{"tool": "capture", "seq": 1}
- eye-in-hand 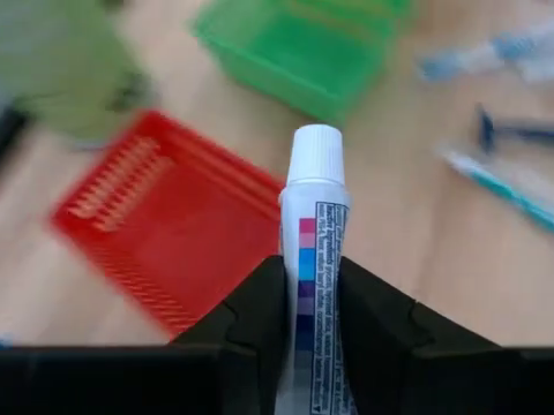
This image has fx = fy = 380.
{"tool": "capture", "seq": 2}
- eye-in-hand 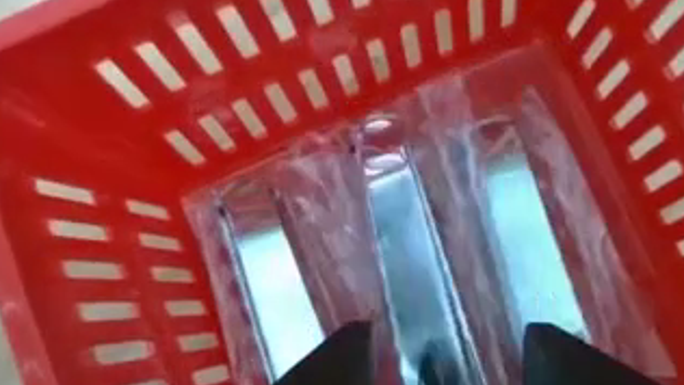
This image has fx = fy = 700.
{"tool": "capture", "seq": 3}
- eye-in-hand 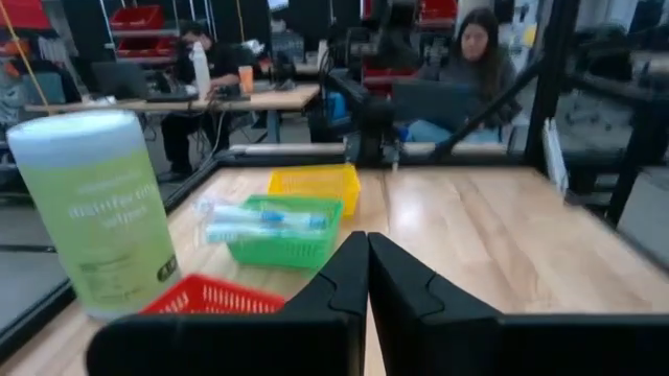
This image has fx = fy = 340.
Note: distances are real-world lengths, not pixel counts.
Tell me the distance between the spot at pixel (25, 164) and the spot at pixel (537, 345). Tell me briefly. Around 0.396 metres, point to point.
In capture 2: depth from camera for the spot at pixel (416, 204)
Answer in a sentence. Its depth is about 0.139 metres.
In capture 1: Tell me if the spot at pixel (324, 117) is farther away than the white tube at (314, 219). Yes
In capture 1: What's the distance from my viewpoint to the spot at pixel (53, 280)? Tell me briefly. Estimated at 0.299 metres.
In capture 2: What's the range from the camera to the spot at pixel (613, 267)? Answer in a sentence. That's 0.135 metres.
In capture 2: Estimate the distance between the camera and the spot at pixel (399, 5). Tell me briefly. 0.127 metres from the camera.
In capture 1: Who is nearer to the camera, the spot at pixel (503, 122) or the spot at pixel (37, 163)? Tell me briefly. The spot at pixel (503, 122).
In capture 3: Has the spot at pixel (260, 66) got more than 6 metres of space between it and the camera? No
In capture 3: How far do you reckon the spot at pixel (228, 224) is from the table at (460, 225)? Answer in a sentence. The distance is about 0.353 metres.
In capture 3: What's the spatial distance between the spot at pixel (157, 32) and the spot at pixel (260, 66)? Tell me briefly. Close to 1.861 metres.
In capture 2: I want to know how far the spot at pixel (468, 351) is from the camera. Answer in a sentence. The spot at pixel (468, 351) sits about 0.129 metres away.
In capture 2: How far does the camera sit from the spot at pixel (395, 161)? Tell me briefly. Approximately 0.142 metres.
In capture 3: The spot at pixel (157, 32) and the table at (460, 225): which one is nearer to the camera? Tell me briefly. Going with the table at (460, 225).
